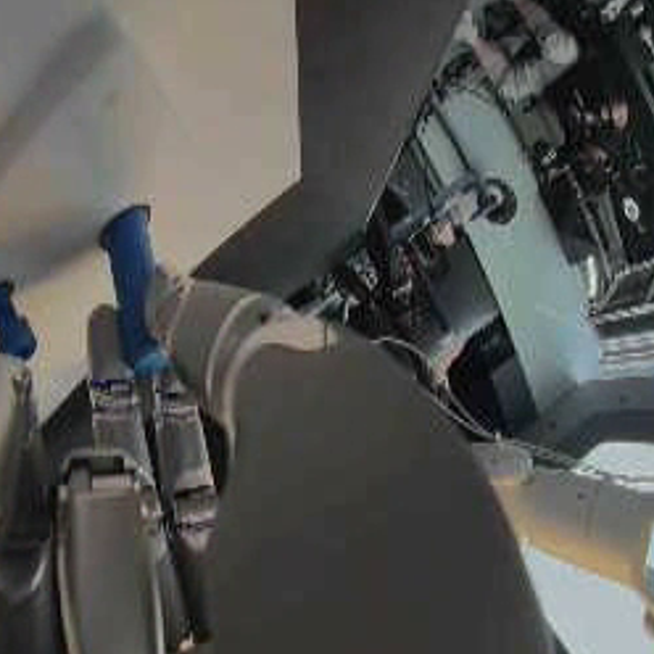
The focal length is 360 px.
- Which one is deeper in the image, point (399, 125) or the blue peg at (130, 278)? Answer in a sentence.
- Depth comparison of the blue peg at (130, 278) and point (399, 125): the farther is point (399, 125).
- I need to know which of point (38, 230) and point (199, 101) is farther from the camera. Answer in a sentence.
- Looking at point (38, 230) and point (199, 101), the one further back is point (199, 101).
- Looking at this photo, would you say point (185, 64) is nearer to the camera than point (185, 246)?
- Yes
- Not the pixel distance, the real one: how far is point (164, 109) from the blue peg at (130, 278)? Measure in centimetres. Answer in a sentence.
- The blue peg at (130, 278) lies at a distance from point (164, 109) of about 4.7 centimetres.
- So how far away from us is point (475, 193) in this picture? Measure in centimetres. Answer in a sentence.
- The z-distance from the camera to point (475, 193) is 147.6 centimetres.
